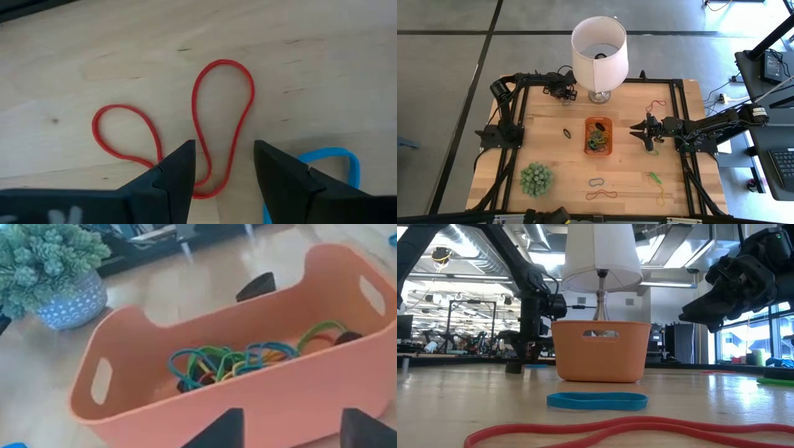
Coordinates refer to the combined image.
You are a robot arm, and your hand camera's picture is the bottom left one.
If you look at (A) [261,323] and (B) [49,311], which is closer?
(A) [261,323]

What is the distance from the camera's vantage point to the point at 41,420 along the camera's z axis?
0.387 metres

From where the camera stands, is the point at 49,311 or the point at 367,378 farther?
the point at 49,311

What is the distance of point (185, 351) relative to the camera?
33.1 cm

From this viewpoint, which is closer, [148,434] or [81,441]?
[148,434]

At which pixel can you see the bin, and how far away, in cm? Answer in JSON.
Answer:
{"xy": [286, 404], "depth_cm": 21.6}

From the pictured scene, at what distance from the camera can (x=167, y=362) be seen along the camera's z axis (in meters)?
0.341

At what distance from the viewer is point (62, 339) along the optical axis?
539 millimetres

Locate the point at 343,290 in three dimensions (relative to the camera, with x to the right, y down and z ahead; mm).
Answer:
(118, -38, 303)

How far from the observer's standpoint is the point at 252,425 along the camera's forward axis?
226 mm

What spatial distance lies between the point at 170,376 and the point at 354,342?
192 mm

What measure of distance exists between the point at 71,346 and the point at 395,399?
394mm

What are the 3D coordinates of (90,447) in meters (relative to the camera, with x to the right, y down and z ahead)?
(-0.087, 0.092, 0.327)

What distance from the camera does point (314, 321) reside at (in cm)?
33.4

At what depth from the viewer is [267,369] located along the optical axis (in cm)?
19.8

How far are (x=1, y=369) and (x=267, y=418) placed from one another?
410 millimetres

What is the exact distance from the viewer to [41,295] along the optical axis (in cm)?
48.9

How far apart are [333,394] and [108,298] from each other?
17.96 inches
